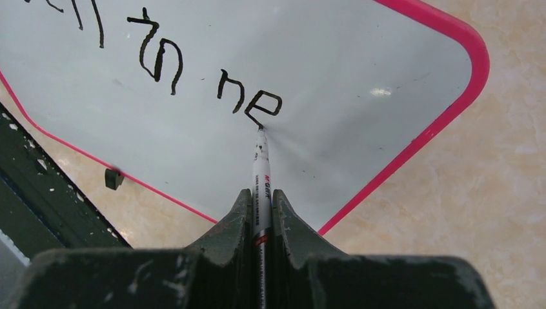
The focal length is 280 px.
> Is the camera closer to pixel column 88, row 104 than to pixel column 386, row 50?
nope
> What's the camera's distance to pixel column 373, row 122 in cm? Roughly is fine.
15 centimetres
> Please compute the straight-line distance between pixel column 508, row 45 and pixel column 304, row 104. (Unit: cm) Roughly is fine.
31 centimetres
